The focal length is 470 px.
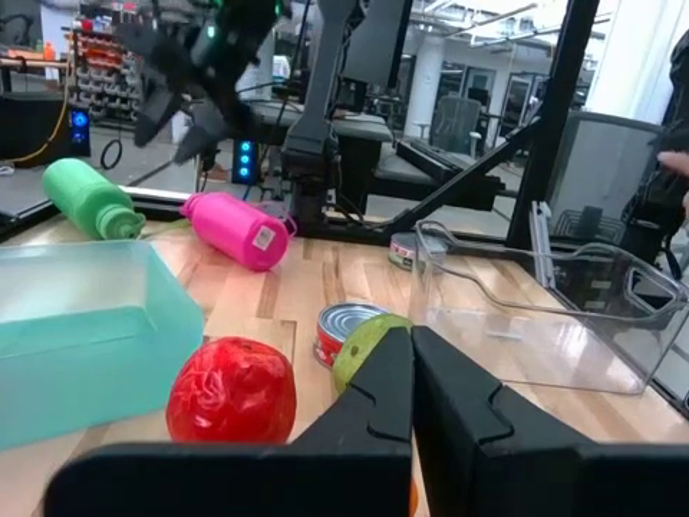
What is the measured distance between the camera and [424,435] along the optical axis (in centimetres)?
8.5

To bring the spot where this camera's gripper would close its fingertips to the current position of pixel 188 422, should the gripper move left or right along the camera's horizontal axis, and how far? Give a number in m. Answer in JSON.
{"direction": "left", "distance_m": 0.104}

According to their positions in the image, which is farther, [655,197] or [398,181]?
[398,181]

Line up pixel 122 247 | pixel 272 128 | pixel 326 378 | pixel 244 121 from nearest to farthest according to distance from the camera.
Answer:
1. pixel 326 378
2. pixel 122 247
3. pixel 244 121
4. pixel 272 128

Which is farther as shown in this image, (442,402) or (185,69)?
(185,69)

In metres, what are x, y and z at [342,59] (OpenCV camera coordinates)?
(-0.002, -0.301, 0.707)

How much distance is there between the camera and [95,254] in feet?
1.48

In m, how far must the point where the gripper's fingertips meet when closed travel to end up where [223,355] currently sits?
0.20

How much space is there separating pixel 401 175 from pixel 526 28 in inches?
144.25

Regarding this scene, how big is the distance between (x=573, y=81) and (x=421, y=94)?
12.556 ft

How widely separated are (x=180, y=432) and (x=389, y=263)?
1.532 feet

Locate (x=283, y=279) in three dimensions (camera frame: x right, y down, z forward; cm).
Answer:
(-7.6, 2.6, 59.0)

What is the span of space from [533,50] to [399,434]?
15.280 ft

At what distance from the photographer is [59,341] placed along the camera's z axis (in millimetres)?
407

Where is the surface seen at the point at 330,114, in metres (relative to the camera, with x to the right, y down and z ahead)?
(-0.020, -0.220, 0.712)

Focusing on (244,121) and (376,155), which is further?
(376,155)

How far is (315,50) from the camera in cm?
69.8

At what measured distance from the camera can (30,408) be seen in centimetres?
29.1

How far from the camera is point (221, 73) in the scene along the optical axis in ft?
1.54

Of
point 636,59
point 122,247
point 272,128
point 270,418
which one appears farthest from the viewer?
point 636,59

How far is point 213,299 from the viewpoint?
51.4cm

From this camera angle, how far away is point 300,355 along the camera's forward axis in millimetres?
435

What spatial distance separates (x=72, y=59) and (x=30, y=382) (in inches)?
183.75

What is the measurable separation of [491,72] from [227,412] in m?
4.47

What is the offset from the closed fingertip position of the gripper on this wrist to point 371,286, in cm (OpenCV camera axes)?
(1.9, 1.6, 49.8)

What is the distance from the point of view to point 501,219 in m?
1.11

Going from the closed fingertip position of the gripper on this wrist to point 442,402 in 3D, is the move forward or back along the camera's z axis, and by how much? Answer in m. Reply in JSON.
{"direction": "back", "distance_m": 0.035}
